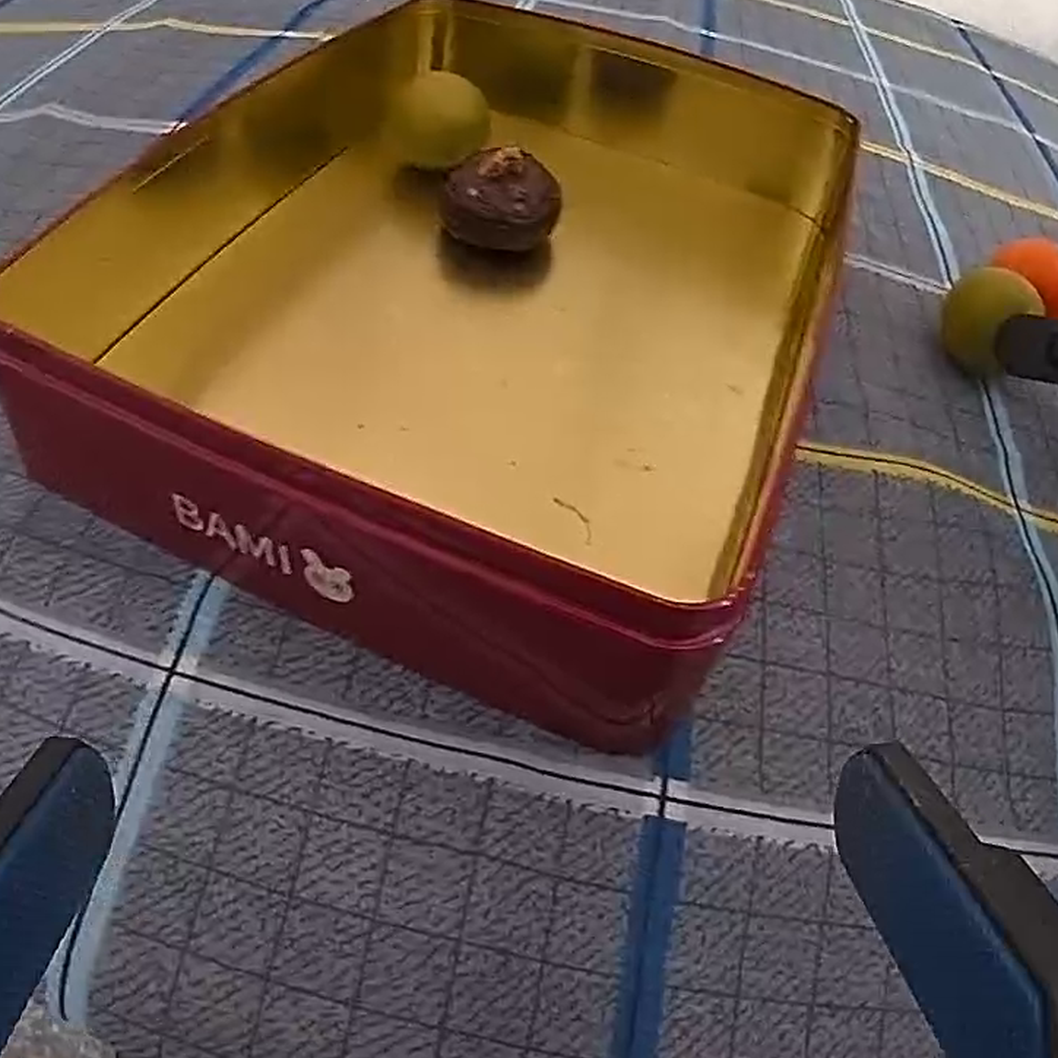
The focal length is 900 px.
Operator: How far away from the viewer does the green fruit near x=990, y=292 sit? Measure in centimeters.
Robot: 24.9 centimetres
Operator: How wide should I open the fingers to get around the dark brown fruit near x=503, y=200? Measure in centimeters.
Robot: 3.8 centimetres
